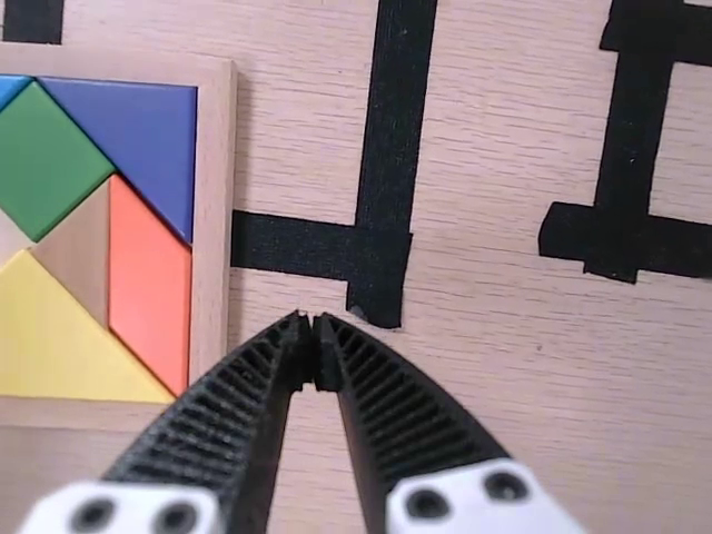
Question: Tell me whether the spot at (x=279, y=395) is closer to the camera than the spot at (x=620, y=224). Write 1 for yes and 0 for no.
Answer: 1

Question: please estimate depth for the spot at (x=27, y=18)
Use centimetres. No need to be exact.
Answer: 16

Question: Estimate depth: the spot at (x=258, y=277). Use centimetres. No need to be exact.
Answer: 17

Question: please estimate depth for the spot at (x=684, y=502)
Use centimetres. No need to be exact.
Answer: 18

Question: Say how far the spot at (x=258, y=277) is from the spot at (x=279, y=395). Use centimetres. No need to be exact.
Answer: 7

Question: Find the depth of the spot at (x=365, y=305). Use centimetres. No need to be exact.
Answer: 17

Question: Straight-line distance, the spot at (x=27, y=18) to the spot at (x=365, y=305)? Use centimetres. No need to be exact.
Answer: 14

